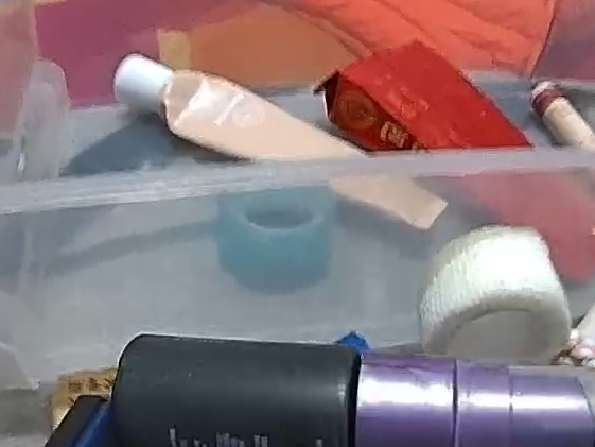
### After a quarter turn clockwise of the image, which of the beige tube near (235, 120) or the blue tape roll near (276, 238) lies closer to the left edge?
the blue tape roll

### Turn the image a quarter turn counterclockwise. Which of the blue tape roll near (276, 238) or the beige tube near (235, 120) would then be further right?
the blue tape roll

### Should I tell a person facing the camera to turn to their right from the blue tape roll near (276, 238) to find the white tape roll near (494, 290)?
no

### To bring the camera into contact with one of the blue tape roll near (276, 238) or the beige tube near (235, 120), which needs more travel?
the beige tube

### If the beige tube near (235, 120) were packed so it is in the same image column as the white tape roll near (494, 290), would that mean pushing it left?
no

